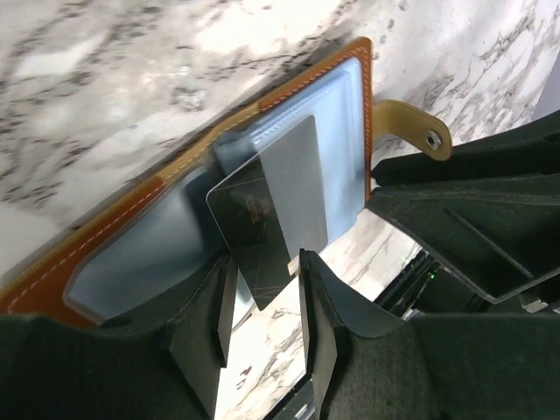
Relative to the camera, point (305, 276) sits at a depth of 12.3 cm.
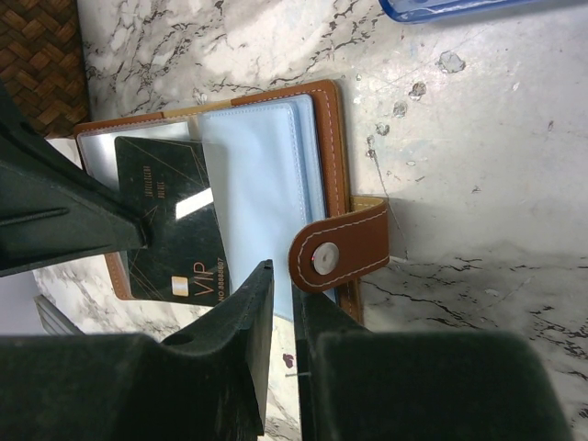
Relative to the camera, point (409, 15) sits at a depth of 9.0 cm.
